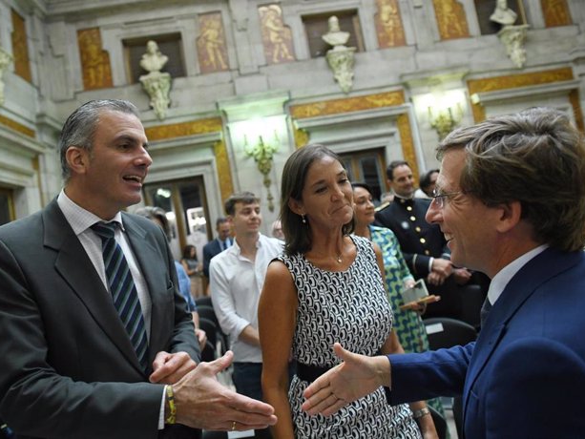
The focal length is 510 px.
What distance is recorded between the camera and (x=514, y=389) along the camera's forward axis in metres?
0.90

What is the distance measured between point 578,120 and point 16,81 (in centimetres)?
1027

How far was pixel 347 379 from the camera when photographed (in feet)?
4.58

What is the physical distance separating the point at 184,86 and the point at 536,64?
6.82 meters

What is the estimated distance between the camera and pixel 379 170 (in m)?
9.92

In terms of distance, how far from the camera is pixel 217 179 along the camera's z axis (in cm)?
961

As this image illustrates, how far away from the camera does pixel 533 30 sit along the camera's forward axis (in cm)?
1015

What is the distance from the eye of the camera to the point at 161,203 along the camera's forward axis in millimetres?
9743

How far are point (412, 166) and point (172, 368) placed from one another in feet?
28.2

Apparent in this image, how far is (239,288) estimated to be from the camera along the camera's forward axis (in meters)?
3.46

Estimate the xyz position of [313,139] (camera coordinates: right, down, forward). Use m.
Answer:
(0.40, -1.51, 9.72)

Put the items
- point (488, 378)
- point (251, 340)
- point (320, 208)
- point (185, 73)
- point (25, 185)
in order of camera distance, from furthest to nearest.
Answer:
1. point (185, 73)
2. point (25, 185)
3. point (251, 340)
4. point (320, 208)
5. point (488, 378)

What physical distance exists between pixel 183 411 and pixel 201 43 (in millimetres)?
9522

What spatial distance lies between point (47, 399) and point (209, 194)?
8.37m

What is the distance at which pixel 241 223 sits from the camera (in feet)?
12.0

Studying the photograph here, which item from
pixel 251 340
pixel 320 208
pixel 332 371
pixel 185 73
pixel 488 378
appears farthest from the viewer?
pixel 185 73

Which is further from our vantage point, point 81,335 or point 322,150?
point 322,150

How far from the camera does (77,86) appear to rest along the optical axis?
9.72 m

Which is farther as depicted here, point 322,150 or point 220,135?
point 220,135

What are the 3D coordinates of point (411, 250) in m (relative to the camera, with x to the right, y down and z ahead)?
(1.05, 0.27, 4.53)

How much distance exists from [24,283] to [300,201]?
1.02 metres

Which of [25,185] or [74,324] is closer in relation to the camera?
[74,324]

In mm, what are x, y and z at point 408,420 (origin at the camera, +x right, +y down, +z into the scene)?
(438, 755, 1932)
